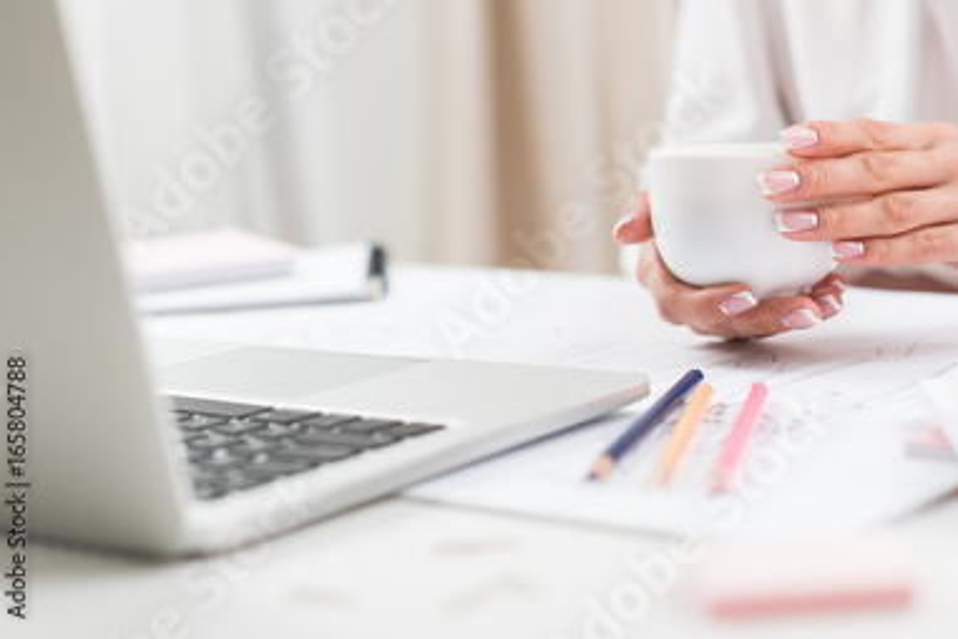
Operator: What's the z-distance of the white ceramic cup at (730, 220) from the camera?
Robot: 102.9 cm
Operator: I need to know if the blue pencil at (644, 423) is closer than 140 cm to the camera. True or false?
Robot: true
Operator: Tell me the distance between the camera and the eraser at (803, 577).
Robot: 66.4 cm
Operator: Is point (54, 212) located more distant from the camera compared to the laptop keyboard at (272, 441)? True or false?
Robot: false
Operator: Let me know the depth of the pink pencil at (740, 436).
Robot: 82.5 cm
